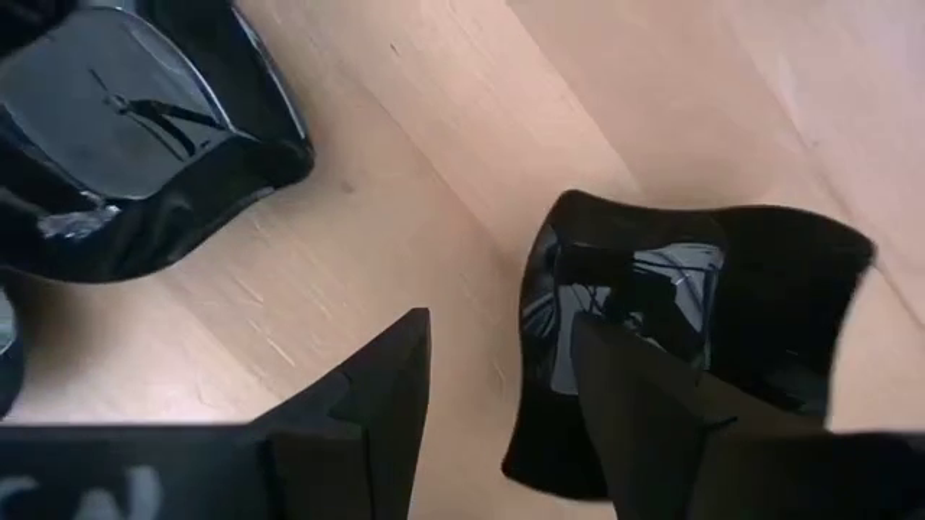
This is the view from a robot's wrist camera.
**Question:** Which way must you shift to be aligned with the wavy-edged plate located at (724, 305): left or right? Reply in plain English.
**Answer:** Right, as far as I can tell.

